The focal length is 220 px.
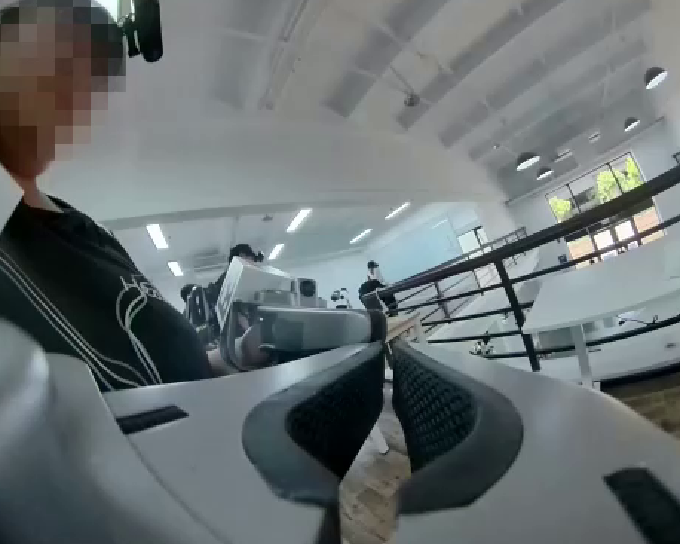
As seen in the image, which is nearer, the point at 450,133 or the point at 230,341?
the point at 230,341

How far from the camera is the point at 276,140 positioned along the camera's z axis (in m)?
3.12

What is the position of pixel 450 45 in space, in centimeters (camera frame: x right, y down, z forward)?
(160.1, -364.0, 223.1)

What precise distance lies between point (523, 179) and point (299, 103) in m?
7.59

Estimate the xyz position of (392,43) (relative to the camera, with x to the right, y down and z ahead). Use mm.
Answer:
(566, -3150, 2132)

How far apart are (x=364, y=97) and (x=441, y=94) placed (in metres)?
1.69

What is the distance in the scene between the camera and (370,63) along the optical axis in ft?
8.20

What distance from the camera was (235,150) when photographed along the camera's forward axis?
2.86 meters

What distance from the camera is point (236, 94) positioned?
2.45 metres

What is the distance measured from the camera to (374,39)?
2.09 metres

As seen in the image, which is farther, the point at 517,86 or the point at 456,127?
the point at 456,127

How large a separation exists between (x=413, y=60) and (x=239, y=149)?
9.991 feet

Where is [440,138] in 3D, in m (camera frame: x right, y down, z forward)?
(2.555, -3.514, 4.888)

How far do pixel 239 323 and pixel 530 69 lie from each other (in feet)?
21.14

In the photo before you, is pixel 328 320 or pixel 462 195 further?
pixel 462 195

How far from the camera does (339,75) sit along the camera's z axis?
2.66m

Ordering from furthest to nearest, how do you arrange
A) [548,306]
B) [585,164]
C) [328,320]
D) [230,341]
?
1. [585,164]
2. [548,306]
3. [230,341]
4. [328,320]

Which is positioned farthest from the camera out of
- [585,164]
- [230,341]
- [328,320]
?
[585,164]

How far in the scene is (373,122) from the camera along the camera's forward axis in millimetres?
3857

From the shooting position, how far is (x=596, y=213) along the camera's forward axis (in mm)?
750

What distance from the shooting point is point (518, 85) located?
2970 mm

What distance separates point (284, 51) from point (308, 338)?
10.081 ft

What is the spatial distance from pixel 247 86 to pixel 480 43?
12.716 feet
